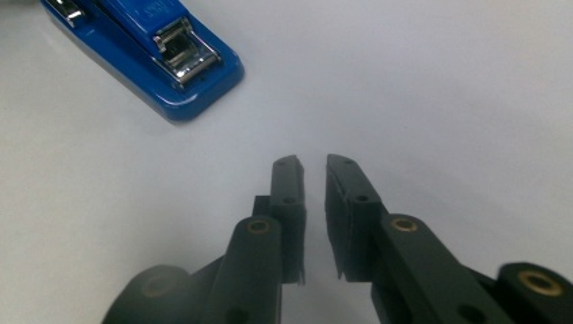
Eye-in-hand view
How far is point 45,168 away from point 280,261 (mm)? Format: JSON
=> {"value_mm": 135}
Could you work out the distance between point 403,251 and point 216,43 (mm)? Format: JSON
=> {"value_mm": 135}
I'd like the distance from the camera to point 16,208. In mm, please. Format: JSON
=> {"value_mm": 129}
